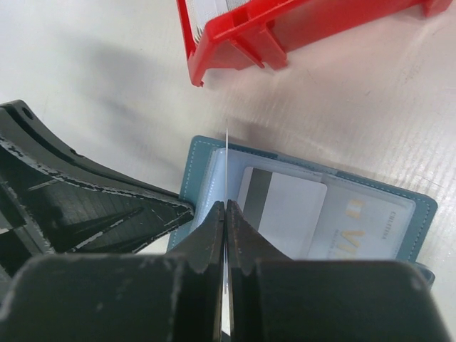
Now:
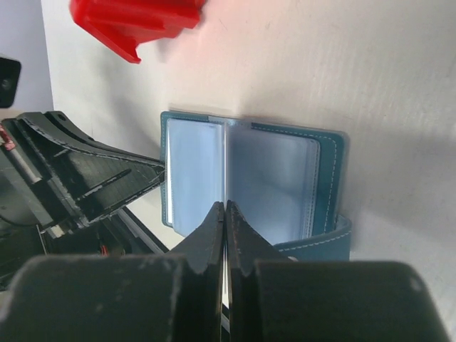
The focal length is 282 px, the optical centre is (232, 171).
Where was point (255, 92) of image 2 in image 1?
[341, 147]
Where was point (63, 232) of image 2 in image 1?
hidden
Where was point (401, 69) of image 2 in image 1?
out of view
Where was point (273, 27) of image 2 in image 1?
[374, 96]
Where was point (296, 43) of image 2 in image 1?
[396, 116]
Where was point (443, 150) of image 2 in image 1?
out of view
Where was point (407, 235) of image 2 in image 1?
out of view
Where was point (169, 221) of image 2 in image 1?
hidden
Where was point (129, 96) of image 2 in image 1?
[140, 113]
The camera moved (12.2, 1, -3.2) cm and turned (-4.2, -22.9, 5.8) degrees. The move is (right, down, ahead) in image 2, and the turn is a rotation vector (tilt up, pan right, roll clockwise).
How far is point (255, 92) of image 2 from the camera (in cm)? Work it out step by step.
In image 1: (341, 147)
Lens distortion: small
Corrected for the turn = (341, 147) rotated by (4.2, 22.9, -5.8) degrees = (501, 94)
Shift in x = 501 - 255 = 246 px
Pixels from centre = 501 - 232 = 269 px
Depth = (focal length * move right - pixels from centre * move ahead) / shift = (282 * 12.2 - 269 * (-3.2)) / 246 = (3440.4 - (-860.8)) / 246 = 4301.2 / 246 = 17.5 cm
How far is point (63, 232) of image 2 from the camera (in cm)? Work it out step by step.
In image 1: hidden, so can't triangulate
Estimated depth ≈ 20.9 cm
